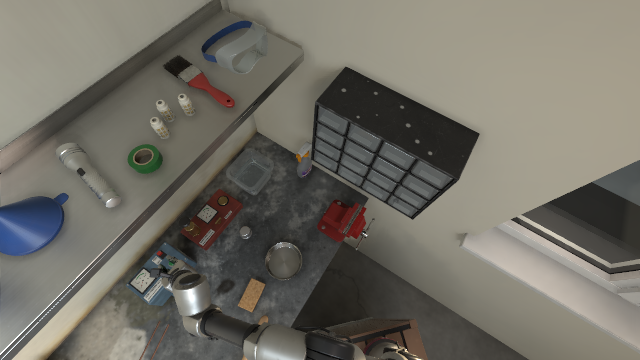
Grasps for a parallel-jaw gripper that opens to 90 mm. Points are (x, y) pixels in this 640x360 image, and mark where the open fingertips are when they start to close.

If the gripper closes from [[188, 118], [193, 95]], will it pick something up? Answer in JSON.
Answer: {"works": true}

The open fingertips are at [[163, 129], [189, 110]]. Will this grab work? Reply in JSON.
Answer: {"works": false, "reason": "finger_hits_object"}

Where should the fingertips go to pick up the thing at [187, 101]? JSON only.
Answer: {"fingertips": [[176, 107], [197, 105]]}

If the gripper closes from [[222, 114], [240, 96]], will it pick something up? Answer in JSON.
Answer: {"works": false, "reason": "off_balance"}

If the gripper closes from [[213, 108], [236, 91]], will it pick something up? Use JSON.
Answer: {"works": false, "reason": "off_balance"}

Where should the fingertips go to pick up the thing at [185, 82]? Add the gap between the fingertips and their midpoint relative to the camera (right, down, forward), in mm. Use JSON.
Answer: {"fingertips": [[189, 90], [210, 75]], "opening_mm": 69, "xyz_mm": [-303, -245, 712]}

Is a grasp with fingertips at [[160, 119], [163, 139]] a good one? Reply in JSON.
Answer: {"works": true}

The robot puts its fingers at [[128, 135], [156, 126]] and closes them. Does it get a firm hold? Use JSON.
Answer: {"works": false, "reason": "finger_hits_object"}

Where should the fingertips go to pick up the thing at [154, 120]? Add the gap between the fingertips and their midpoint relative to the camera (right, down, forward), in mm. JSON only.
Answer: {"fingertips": [[159, 142], [161, 117]], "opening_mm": 67, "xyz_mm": [-351, -111, 621]}

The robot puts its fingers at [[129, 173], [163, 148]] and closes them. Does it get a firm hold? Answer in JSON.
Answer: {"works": true}

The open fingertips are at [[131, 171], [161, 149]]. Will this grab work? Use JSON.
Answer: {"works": true}

